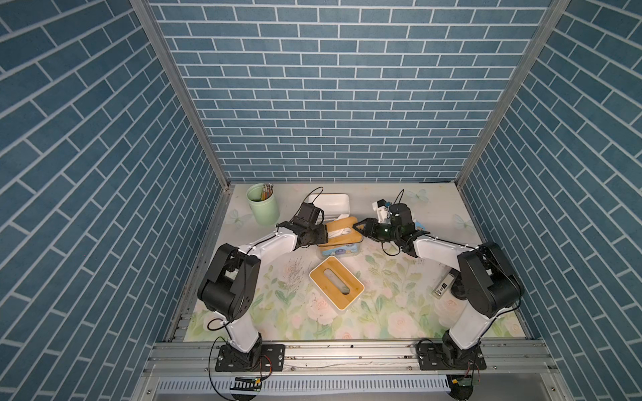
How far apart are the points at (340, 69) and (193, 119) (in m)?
0.601
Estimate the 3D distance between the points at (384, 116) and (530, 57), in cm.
49.5
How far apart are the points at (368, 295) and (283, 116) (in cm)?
76.0
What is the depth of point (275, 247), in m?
0.580
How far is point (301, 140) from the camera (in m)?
1.079
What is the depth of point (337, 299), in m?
0.812
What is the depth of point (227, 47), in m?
0.803
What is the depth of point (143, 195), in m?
0.731
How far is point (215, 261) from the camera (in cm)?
49.6
